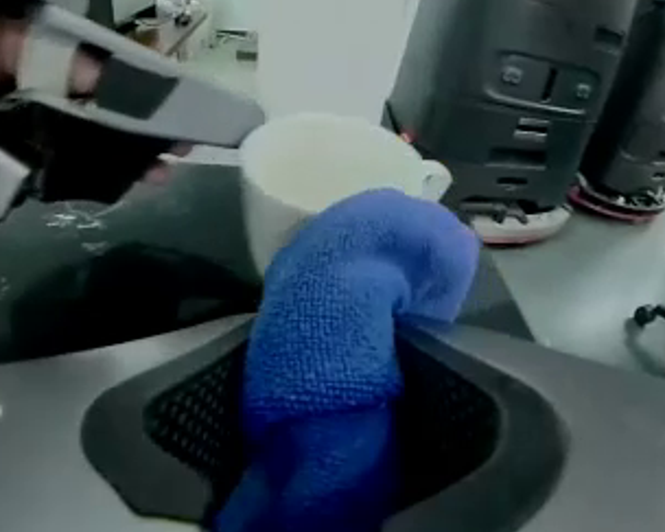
Which sits further from the lens, the spot at pixel (125, 84) or the spot at pixel (123, 239)?
spot at pixel (123, 239)
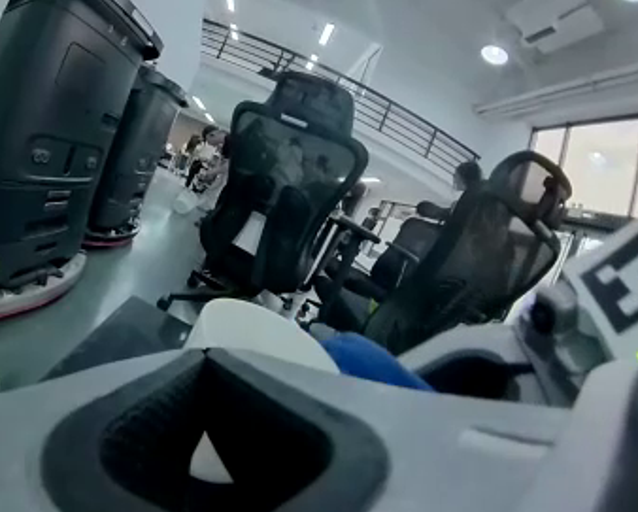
Which sits further from the lens, the spot at pixel (76, 31) or the spot at pixel (378, 148)?
spot at pixel (378, 148)
